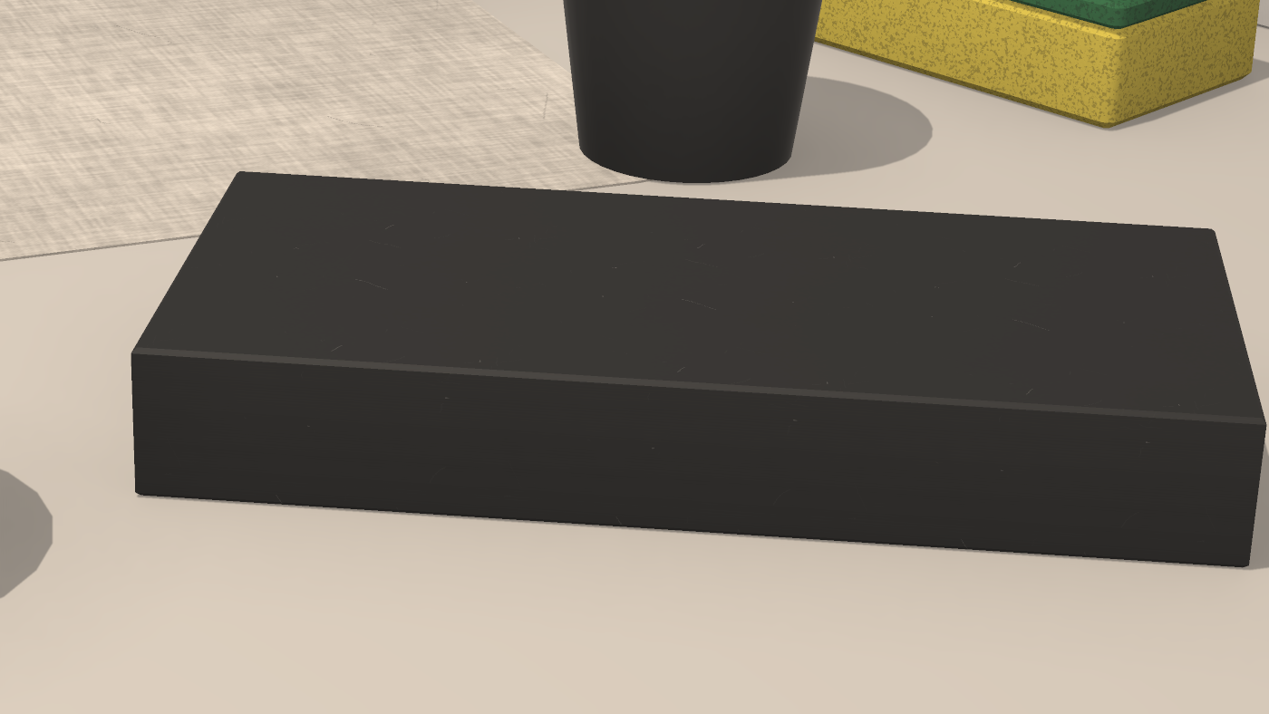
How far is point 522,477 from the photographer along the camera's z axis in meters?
0.503

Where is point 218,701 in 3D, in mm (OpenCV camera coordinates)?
(-60, 50, 449)

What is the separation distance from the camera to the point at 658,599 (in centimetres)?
48.3

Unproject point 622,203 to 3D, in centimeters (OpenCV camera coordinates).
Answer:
(-0.2, -2.8, 56.9)

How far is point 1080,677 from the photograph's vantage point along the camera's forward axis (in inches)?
18.28

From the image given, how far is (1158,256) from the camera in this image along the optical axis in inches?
21.79

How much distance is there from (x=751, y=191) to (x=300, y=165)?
96 mm

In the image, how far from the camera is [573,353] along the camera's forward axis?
1.652 ft

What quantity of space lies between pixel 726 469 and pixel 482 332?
47 mm

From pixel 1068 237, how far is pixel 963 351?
0.196ft

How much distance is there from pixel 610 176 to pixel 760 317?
0.476ft

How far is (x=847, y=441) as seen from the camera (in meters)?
0.496

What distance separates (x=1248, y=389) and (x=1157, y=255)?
0.196 feet

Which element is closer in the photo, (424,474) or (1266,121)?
(424,474)

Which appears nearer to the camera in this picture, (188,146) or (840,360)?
(840,360)

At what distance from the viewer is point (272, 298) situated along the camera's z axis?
0.521 meters

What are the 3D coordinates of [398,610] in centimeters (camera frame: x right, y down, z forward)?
(-3.6, 3.9, 47.6)

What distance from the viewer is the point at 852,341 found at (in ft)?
1.682

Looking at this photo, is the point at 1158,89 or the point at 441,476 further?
the point at 1158,89

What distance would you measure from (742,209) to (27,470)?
14.0 centimetres

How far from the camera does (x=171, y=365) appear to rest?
500 millimetres
